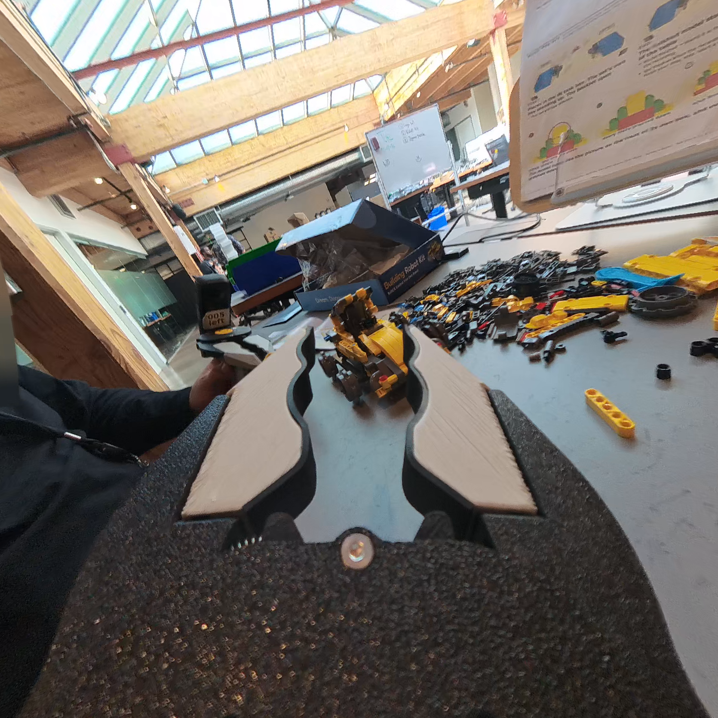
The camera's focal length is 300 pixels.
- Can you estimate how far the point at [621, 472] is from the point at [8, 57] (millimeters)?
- 5381 millimeters
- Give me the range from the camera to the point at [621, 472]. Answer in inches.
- 6.3 inches
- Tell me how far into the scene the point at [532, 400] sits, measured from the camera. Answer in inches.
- 9.0 inches
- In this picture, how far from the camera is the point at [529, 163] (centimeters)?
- 49.7 centimeters
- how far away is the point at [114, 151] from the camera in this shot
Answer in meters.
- 4.361 meters
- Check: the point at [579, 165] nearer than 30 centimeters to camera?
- no
